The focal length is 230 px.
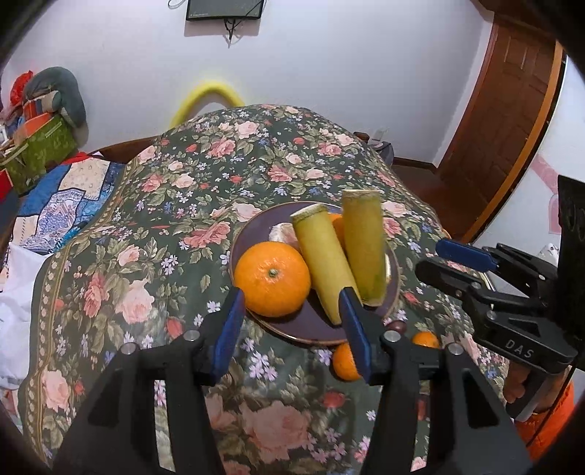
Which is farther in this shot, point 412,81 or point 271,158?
point 412,81

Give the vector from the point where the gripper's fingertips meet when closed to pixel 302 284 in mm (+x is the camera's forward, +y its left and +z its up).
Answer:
(51, -8, -5)

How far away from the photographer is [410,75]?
3.965ft

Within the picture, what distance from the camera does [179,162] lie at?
0.424 meters

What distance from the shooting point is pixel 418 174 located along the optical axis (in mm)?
1914

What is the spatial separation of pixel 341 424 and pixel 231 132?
0.553 meters

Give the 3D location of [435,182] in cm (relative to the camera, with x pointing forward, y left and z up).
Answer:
(188.6, -141.8, 53.5)

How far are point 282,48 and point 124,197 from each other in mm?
1201

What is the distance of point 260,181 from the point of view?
1.316ft

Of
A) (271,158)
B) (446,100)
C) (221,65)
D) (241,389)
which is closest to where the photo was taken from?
(241,389)

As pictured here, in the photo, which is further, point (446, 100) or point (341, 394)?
point (446, 100)

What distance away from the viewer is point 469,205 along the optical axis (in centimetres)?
158.4

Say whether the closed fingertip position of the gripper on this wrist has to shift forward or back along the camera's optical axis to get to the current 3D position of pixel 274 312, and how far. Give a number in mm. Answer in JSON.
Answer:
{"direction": "forward", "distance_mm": 48}

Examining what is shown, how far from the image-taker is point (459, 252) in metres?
0.151

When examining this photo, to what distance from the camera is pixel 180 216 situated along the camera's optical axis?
1.058 feet

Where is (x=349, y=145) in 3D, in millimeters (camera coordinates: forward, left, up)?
(539, -146, 234)

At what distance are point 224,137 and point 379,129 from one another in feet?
5.007

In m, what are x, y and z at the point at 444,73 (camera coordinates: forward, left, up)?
(1.187, -1.270, 1.357)

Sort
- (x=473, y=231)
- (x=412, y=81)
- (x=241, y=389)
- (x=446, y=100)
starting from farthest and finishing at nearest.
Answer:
(x=446, y=100) > (x=412, y=81) > (x=473, y=231) > (x=241, y=389)

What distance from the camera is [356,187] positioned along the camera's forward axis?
39.8 centimetres

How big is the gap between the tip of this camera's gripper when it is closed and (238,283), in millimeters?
66

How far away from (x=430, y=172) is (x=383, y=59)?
4.408ft

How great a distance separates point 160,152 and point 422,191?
6.312ft

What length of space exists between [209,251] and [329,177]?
0.286 m

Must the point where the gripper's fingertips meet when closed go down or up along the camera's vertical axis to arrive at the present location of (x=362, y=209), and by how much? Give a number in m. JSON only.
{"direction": "up", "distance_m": 0.056}

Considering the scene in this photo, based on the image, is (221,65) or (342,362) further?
(221,65)

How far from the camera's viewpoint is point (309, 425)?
0.138 m
